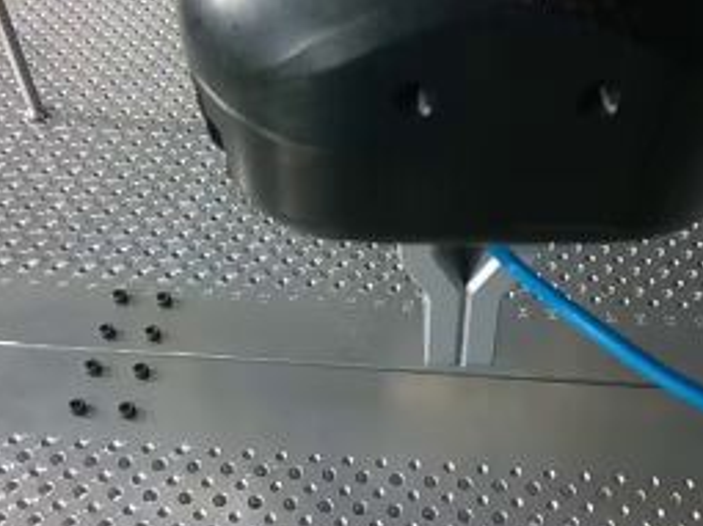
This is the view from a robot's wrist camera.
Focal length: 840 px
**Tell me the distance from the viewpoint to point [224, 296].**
0.585 m

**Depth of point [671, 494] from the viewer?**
0.473 m

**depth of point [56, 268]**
0.605 m

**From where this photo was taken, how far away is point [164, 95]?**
0.744 m

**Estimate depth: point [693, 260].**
0.598 m

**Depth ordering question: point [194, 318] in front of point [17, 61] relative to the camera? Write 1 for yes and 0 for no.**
1

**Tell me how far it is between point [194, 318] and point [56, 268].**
0.112 m

